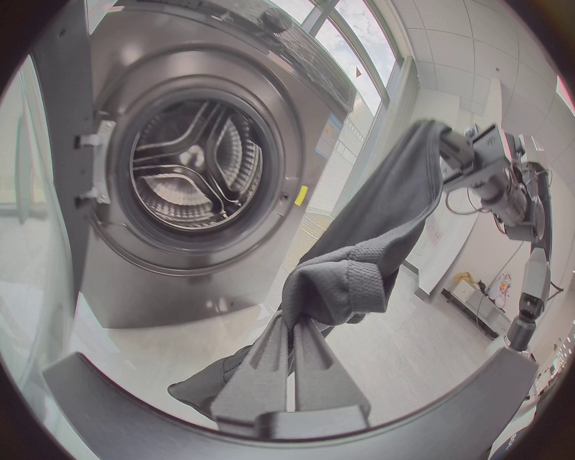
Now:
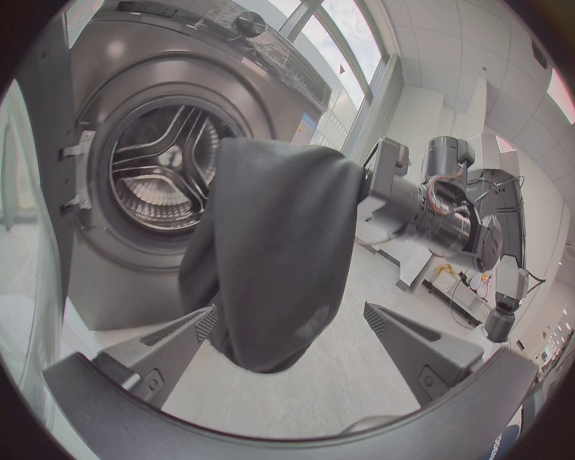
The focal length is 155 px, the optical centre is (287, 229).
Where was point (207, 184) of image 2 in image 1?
[229, 185]
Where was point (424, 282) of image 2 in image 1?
[443, 291]
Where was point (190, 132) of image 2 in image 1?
[213, 130]
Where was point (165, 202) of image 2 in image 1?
[185, 203]
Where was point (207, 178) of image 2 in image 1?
[228, 179]
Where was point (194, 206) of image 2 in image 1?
[215, 207]
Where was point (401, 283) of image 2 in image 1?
[420, 292]
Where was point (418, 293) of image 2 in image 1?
[437, 303]
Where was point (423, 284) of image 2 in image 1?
[442, 293]
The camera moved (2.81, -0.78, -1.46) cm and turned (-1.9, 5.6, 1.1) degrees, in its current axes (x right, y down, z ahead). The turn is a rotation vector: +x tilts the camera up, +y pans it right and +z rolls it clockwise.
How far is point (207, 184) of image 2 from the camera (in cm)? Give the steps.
Match in image 1: (229, 185)
Lens distortion: too large to triangulate
Estimated depth ≈ 56.5 cm
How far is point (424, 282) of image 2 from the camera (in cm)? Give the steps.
Match in image 1: (443, 291)
Lens distortion: too large to triangulate
Estimated depth ≈ 184.3 cm
